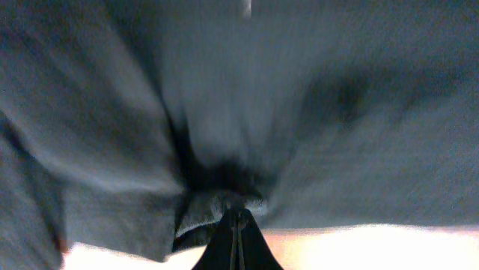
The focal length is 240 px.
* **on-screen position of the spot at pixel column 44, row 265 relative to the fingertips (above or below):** Below.
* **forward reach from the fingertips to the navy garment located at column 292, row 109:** 4.5cm.
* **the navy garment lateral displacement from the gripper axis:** 2.7cm to the right.
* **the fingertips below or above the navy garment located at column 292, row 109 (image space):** Below.
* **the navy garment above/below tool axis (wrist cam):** 3.0cm up.
